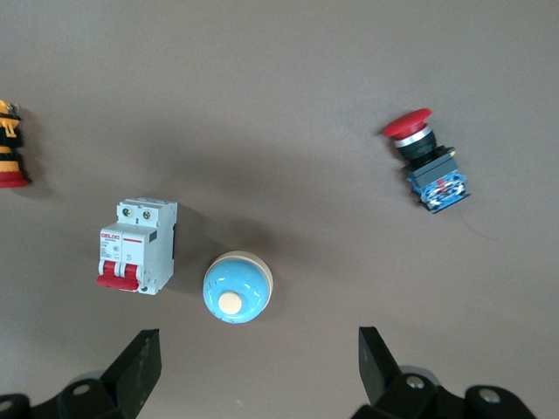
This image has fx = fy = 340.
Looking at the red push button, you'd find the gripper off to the left in this shot.
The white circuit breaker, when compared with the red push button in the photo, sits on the left.
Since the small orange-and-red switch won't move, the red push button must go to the left in the image to meet it.
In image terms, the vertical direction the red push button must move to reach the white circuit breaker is down.
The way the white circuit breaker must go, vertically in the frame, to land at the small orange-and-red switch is up.
